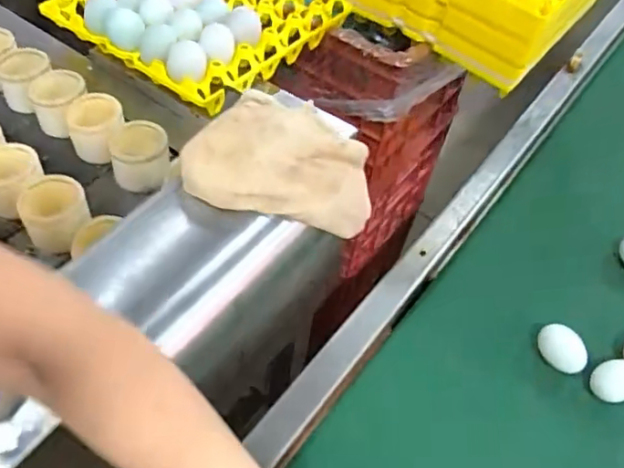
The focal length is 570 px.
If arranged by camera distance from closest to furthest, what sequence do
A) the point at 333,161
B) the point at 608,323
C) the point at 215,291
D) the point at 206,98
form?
the point at 215,291
the point at 333,161
the point at 206,98
the point at 608,323

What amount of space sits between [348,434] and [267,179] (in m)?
0.294

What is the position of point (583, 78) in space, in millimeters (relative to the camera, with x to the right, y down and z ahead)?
(451, -260, 984)

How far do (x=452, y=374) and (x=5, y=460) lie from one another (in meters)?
0.461

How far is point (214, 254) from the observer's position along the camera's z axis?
48.4 centimetres

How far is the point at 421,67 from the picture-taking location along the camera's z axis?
767 millimetres

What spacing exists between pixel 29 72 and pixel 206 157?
12.09 inches

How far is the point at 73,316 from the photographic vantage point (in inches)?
12.01

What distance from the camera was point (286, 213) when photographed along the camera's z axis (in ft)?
1.661

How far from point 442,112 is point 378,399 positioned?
56.8 cm

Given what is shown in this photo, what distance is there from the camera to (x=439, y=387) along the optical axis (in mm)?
647

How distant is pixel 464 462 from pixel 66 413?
0.446m

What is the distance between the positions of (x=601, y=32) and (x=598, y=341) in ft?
2.127

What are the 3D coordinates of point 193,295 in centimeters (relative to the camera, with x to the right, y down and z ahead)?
(-10.1, 5.2, 47.8)

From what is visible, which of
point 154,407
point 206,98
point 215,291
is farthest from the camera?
point 206,98

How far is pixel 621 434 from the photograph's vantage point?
0.631 metres

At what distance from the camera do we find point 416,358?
2.157ft

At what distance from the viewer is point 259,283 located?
0.512 m

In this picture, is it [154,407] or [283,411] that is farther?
[283,411]

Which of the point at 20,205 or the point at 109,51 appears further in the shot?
the point at 109,51

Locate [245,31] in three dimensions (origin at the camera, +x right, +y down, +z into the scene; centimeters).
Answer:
(-8.0, -24.3, 68.4)

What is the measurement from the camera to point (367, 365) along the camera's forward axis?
640mm

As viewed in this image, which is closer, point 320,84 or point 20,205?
point 20,205
